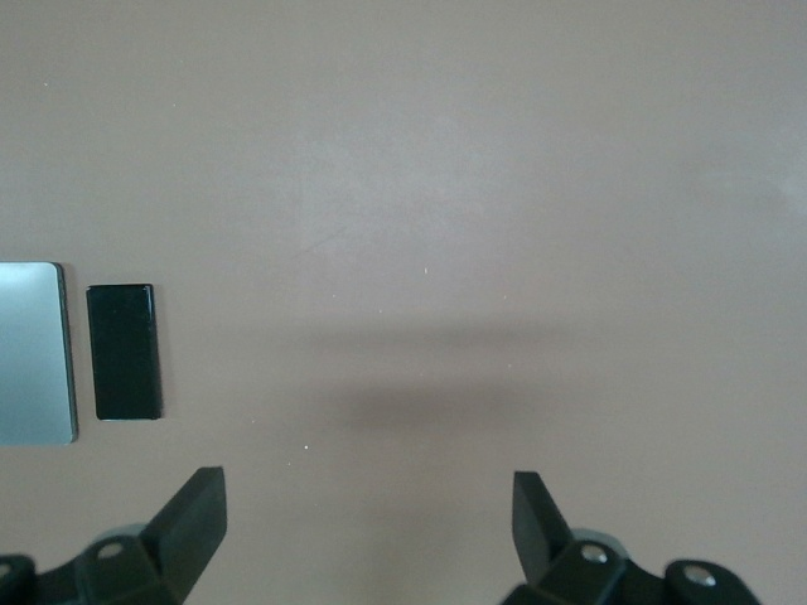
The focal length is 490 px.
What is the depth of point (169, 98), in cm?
53.2
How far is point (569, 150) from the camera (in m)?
0.542
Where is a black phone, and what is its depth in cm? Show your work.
Pixel: (121, 309)
Edge pixels: (119, 285), (130, 419)
Size in the image = sqrt((130 - 119)^2 + (419 - 285)^2) = 134 px
Physical size ≈ 15.5 cm
Distance = focal length * physical size / size in the image = 490 * 15.5 / 134 = 56.7 cm
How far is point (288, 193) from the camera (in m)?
0.544
